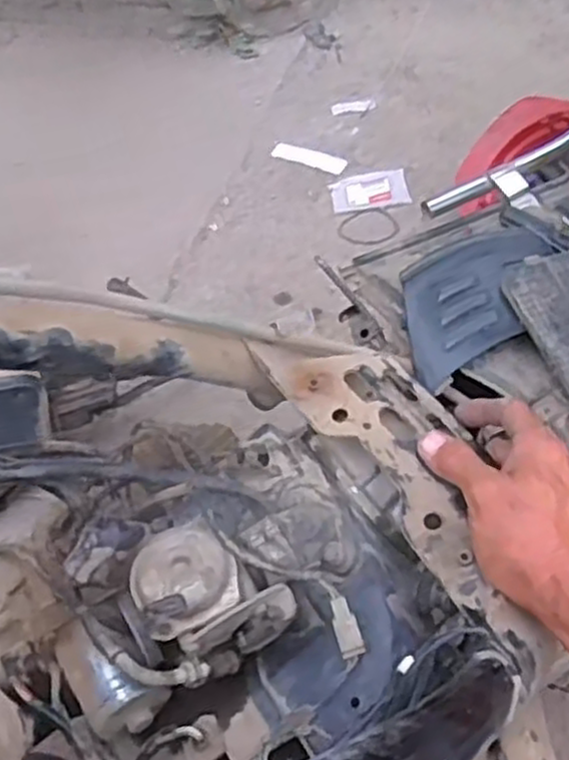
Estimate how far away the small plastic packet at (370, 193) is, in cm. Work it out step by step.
Edges: (331, 198), (407, 185)
Real span: about 11.9 cm
Apparent span = sqrt((407 - 331)^2 + (198 - 185)^2) = 77 px
Focal length: about 790 px
Depth = focal length * real span / apparent span = 790 * 11.9 / 77 = 122.1 cm
